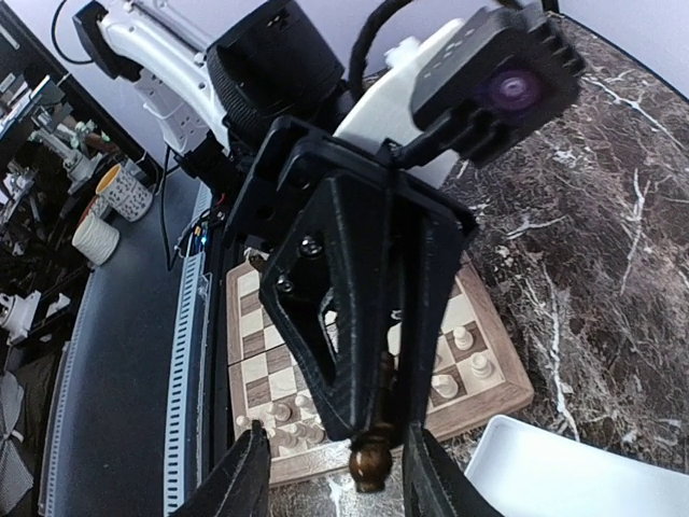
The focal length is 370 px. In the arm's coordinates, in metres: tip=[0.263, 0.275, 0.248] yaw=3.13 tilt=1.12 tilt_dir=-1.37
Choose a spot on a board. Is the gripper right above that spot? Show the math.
Board: at (264, 372)
Spot straight below the gripper: (335, 446)
Offset right in the picture ≈ -0.178 m
Offset up in the picture ≈ 0.113 m
Picture right, in the arm's axes = (cos(yaw), sin(yaw)) = (cos(3.13), sin(3.13)) = (-1.000, 0.012)
Picture up, in the arm's axes = (-sin(yaw), cos(yaw)) = (-0.012, -1.000)
Move = offset right * picture right + offset up * picture up = -0.178 * (-1.000, 0.012) + 0.113 * (-0.012, -1.000) = (0.177, -0.115) m
New position = tip + move = (0.263, 0.275) + (0.177, -0.115) = (0.440, 0.160) m
Distance to move = sqrt(0.177^2 + (-0.115)^2) = 0.211 m
Lined up (within 0.02 m)? 0.211 >= 0.02, so no
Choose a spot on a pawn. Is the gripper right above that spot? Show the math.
Pawn: at (278, 409)
Spot straight below the gripper: (335, 446)
Offset right in the picture ≈ -0.155 m
Offset up in the picture ≈ 0.068 m
Picture right, in the arm's axes = (cos(yaw), sin(yaw)) = (cos(3.13), sin(3.13)) = (-1.000, 0.012)
Picture up, in the arm's axes = (-sin(yaw), cos(yaw)) = (-0.012, -1.000)
Move = offset right * picture right + offset up * picture up = -0.155 * (-1.000, 0.012) + 0.068 * (-0.012, -1.000) = (0.154, -0.070) m
New position = tip + move = (0.263, 0.275) + (0.154, -0.070) = (0.417, 0.205) m
Distance to move = sqrt(0.154^2 + (-0.070)^2) = 0.169 m
Lined up (within 0.02 m)? 0.169 >= 0.02, so no
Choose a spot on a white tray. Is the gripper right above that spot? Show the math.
White tray: at (532, 473)
Spot straight below the gripper: (335, 446)
Offset right in the picture ≈ 0.071 m
Offset up in the picture ≈ -0.014 m
Picture right, in the arm's axes = (cos(yaw), sin(yaw)) = (cos(3.13), sin(3.13)) = (-1.000, 0.012)
Picture up, in the arm's axes = (-sin(yaw), cos(yaw)) = (-0.012, -1.000)
Move = offset right * picture right + offset up * picture up = 0.071 * (-1.000, 0.012) + (-0.014) * (-0.012, -1.000) = (-0.071, 0.015) m
New position = tip + move = (0.263, 0.275) + (-0.071, 0.015) = (0.192, 0.290) m
Distance to move = sqrt((-0.071)^2 + 0.015^2) = 0.073 m
Lined up (within 0.02 m)? 0.073 >= 0.02, so no
